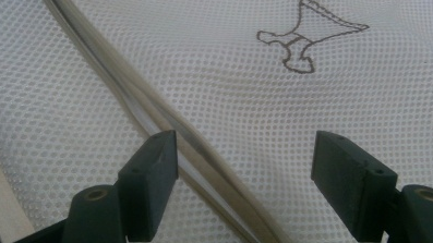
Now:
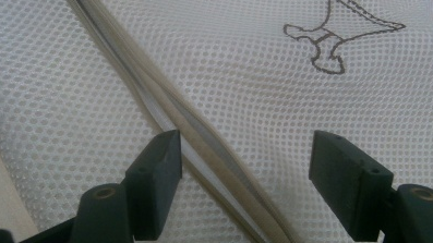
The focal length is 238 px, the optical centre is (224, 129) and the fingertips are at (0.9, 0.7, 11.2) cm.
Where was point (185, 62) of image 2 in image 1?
[165, 70]
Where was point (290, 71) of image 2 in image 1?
[263, 72]
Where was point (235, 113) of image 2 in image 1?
[213, 114]
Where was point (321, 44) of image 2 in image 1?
[291, 46]
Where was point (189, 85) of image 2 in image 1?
[169, 90]
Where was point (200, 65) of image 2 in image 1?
[178, 72]
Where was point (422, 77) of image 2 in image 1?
[388, 72]
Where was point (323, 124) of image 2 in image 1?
[298, 120]
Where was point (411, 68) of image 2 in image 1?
[377, 64]
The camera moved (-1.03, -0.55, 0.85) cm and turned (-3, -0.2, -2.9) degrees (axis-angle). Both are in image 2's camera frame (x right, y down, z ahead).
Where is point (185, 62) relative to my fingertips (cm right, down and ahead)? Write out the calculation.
Match in image 1: (165, 70)
Lens distortion: small
Corrected for the turn = (165, 70) rotated by (3, 0.2, 2.9) degrees = (168, 54)
Disparity in x = 168 - 185 = -17 px
Pixels from centre = 168 - 224 = -56 px
Depth = (focal length * move right - pixels from centre * move ahead) / disparity = (238 * (-1.03) - (-56) * 0.85) / (-17) = (-245.14 - (-47.6)) / (-17) = -197.54 / (-17) = 11.6 cm
Right of the camera = (x - centre x) * depth / focal length = (185 - 224) * 11.6 / 238 = -1.9 cm
Down from the camera = (y - centre y) * depth / focal length = (62 - 129) * 11.6 / 238 = -3.3 cm
From the fingertips = (right, down, depth) - fingertips = (-1.9, -3.3, 11.6) - (0.9, 0.7, 11.2) = (-2.8, -4.0, 0.4) cm
If I closed now, would that point be between the fingertips? no
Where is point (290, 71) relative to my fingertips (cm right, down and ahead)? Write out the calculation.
Match in image 1: (263, 72)
Lens distortion: small
Corrected for the turn = (263, 72) rotated by (3, 0.2, 2.9) degrees = (268, 61)
Disparity in x = 268 - 290 = -22 px
Pixels from centre = 268 - 224 = 44 px
Depth = (focal length * move right - pixels from centre * move ahead) / disparity = (238 * (-1.03) - 44 * 0.85) / (-22) = (-245.14 - 37.4) / (-22) = -282.54 / (-22) = 12.8 cm
Right of the camera = (x - centre x) * depth / focal length = (290 - 224) * 12.8 / 238 = 3.5 cm
Down from the camera = (y - centre y) * depth / focal length = (71 - 129) * 12.8 / 238 = -3.1 cm
From the fingertips = (right, down, depth) - fingertips = (3.5, -3.1, 12.8) - (0.9, 0.7, 11.2) = (2.6, -3.8, 1.6) cm
If I closed now, would that point be between the fingertips? no
